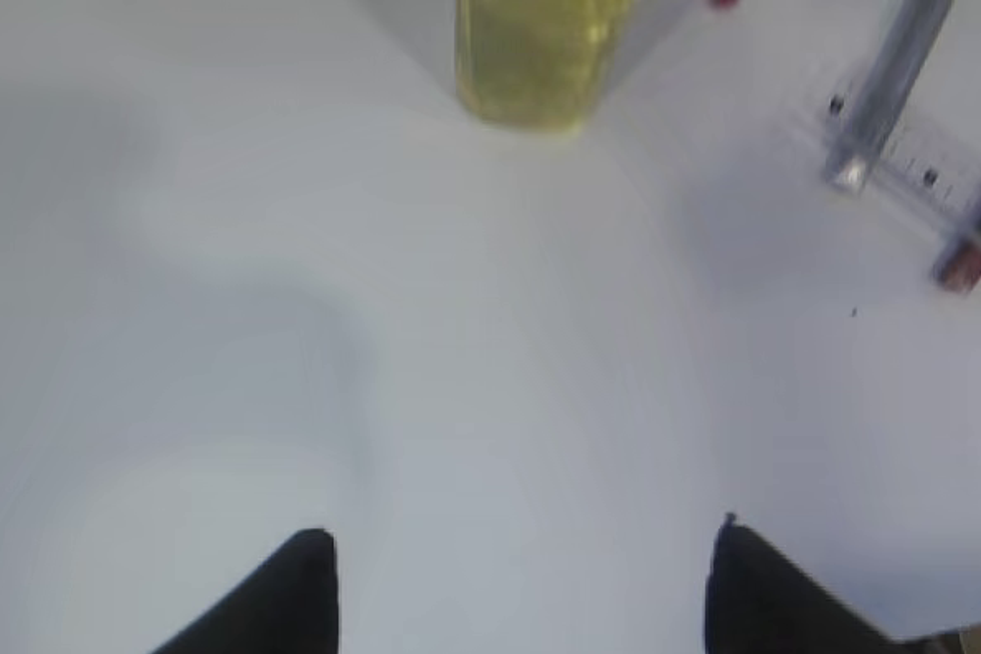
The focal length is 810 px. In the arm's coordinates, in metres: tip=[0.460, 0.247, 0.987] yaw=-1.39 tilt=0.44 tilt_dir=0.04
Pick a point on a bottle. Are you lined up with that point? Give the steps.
Bottle: at (532, 56)
Spot straight below the gripper: (481, 476)
Gap right in the picture ≈ 0.015 m
Gap up in the picture ≈ 0.153 m
Picture right, in the arm's axes = (cos(yaw), sin(yaw)) = (cos(-1.39), sin(-1.39)) = (0.180, -0.984)
Picture up, in the arm's axes = (-sin(yaw), cos(yaw)) = (0.984, 0.180)
Move = gap right × picture right + gap up × picture up = 0.015 × (0.180, -0.984) + 0.153 × (0.984, 0.180) = (0.153, 0.013) m
New position = tip + move = (0.460, 0.247) + (0.153, 0.013) = (0.613, 0.260) m
Distance to move = √(0.153² + 0.013²) = 0.154 m
Lined up (within 0.02 m)? 0.154 ≥ 0.02, so no
